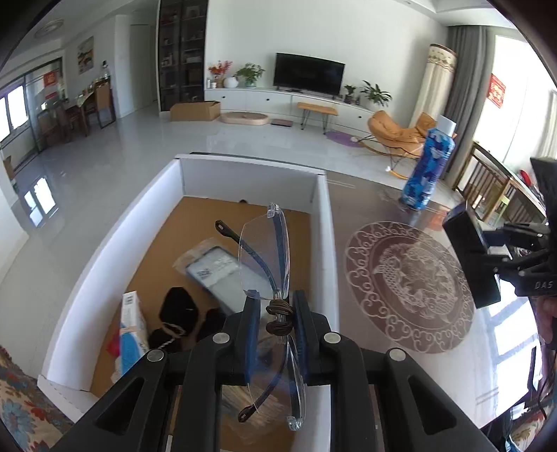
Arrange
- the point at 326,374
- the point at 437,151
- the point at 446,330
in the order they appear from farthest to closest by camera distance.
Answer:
the point at 437,151 → the point at 446,330 → the point at 326,374

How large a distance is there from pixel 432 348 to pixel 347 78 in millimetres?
3015

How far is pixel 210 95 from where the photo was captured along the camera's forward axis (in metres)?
2.533

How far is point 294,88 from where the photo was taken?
2.467 metres

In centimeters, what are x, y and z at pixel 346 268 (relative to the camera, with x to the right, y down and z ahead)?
(12.1, 7.5, 36.5)

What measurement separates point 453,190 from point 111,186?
362.3 centimetres

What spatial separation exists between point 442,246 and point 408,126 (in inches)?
113.67

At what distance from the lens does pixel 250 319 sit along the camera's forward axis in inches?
3.55

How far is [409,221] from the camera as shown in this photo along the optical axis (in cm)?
49.7

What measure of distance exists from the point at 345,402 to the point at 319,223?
0.957 feet

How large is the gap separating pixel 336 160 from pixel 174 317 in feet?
6.673

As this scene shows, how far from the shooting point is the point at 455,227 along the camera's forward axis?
16.5cm

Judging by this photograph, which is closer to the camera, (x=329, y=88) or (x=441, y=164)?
(x=441, y=164)

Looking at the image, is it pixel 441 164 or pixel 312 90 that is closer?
pixel 441 164

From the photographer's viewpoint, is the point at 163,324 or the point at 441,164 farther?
the point at 441,164

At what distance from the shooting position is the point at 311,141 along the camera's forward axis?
2238mm

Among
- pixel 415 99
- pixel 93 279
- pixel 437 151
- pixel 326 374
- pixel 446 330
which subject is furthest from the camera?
pixel 415 99

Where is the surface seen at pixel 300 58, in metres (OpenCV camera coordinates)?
(0.293, -2.170, 2.171)

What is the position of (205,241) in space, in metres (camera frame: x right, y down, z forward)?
(-0.130, 0.026, 0.368)

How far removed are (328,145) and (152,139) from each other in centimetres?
202.7

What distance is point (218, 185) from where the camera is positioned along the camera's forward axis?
0.447 metres

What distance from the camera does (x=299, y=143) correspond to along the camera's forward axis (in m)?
2.184

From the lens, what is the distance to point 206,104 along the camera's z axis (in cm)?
232.1
